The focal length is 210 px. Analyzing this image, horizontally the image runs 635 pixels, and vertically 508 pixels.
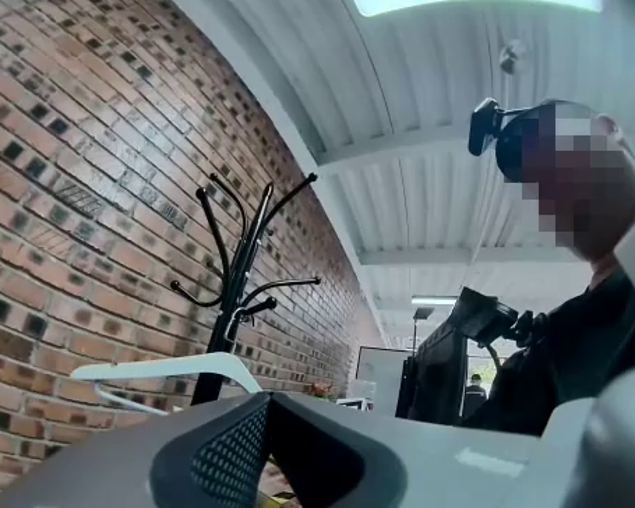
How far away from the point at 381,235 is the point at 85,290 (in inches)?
99.61

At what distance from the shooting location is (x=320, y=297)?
4.920 feet

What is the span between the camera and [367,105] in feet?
4.641

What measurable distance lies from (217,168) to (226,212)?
176 mm

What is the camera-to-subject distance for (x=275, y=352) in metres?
0.953

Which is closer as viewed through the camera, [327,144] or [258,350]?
[258,350]

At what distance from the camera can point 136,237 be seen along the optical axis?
42.7 cm

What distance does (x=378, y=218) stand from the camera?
7.482 ft

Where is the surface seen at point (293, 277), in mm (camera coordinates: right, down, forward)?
(-130, 128, 1175)

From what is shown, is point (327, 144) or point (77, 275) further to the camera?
point (327, 144)

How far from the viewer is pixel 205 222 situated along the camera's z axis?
656mm

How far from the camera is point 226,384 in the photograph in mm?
640

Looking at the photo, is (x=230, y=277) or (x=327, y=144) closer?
(x=230, y=277)

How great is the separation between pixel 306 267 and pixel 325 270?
0.336 m

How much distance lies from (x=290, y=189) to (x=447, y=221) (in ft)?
5.628

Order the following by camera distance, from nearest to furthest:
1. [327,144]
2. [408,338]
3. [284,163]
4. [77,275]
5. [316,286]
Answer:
[77,275] < [284,163] < [316,286] < [327,144] < [408,338]

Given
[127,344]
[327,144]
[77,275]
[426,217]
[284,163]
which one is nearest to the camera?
[77,275]

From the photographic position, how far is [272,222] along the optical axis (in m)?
1.027

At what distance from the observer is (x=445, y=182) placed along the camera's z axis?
1.782 meters

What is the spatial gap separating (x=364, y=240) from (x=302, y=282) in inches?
85.70

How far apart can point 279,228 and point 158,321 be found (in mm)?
745

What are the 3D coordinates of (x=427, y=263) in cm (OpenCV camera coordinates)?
(128.3, 7.7, 243.2)

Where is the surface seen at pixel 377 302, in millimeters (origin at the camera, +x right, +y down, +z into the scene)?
(1014, 776, 3494)
